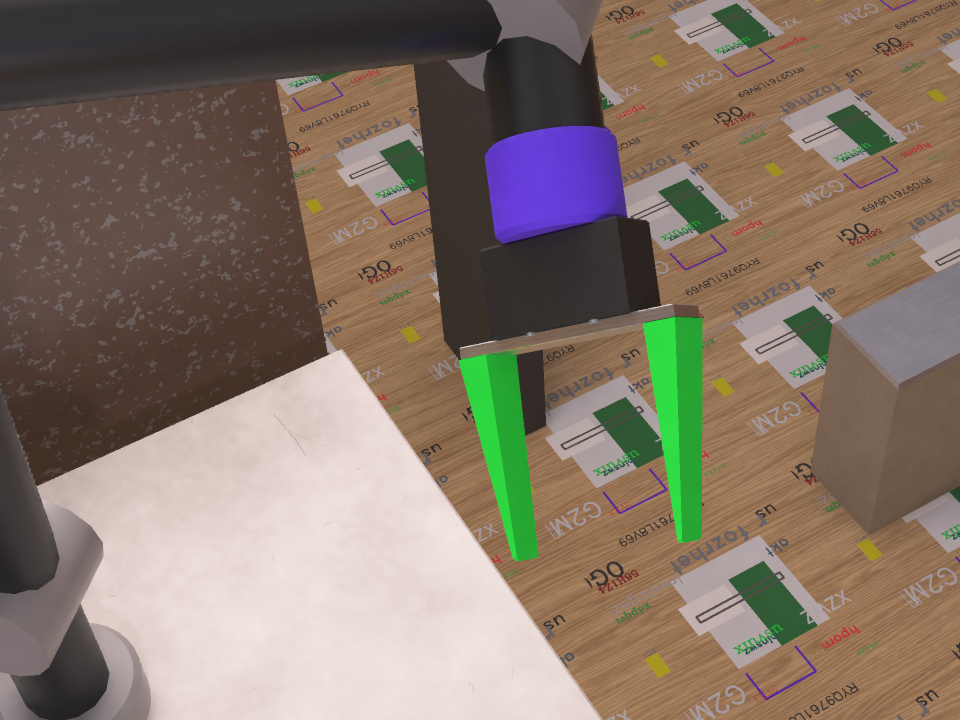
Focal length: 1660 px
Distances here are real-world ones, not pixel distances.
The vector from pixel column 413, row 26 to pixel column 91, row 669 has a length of 45 cm.
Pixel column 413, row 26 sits 71 cm from the camera.
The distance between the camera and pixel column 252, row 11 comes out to 68 cm.
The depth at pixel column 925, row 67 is 273 cm.
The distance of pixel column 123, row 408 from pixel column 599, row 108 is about 59 cm.
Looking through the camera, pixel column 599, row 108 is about 75 cm away.
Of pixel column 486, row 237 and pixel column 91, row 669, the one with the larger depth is pixel column 486, row 237.
